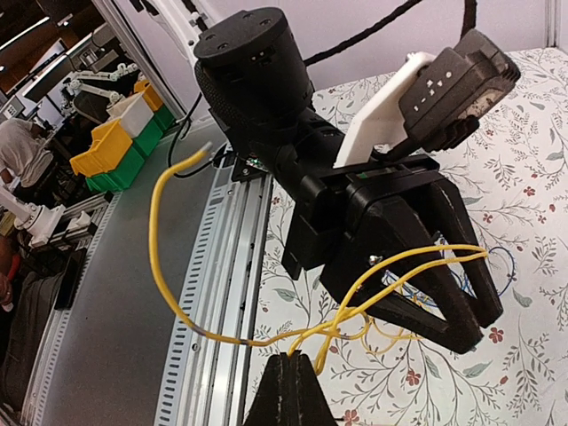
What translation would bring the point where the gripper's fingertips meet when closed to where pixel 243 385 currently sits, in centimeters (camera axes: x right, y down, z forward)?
(-5.0, 15.1, 21.8)

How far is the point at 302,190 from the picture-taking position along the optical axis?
14.2 cm

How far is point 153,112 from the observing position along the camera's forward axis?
783 millimetres

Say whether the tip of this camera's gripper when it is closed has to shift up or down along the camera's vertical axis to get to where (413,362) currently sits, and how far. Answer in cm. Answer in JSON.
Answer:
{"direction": "down", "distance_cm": 9.9}

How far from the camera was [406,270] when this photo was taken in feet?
0.411

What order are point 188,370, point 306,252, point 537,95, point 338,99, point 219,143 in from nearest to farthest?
point 306,252 < point 188,370 < point 537,95 < point 338,99 < point 219,143

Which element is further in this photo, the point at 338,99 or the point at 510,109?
the point at 338,99

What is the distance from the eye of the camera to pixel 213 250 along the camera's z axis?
465 mm

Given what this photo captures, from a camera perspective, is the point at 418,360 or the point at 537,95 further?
the point at 537,95

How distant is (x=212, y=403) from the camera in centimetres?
30.7

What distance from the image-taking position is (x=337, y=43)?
2.026 feet

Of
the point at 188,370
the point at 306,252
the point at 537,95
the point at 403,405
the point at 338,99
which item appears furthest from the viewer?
the point at 338,99

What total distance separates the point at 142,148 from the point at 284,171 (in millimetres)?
714

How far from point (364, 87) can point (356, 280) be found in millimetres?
555

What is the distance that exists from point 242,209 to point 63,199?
314.7 cm

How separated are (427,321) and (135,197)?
71.8cm

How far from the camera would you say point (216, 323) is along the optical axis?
1.249ft

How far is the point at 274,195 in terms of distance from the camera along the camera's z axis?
19.28 inches

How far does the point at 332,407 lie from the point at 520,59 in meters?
0.737

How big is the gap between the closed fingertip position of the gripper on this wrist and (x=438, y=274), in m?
0.073

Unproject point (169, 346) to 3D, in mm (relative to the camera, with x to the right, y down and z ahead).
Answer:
(-165, 193, 383)

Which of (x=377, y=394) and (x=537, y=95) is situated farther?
(x=537, y=95)

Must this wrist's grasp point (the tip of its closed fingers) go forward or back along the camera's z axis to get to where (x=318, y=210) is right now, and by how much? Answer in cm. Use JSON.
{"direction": "forward", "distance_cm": 4.6}

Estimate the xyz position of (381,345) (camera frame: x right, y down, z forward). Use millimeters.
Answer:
(101, 140, 285)

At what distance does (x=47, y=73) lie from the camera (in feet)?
2.013

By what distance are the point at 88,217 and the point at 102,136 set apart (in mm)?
237

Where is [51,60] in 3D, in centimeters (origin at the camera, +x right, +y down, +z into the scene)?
(-314.0, -202.0, 286.3)
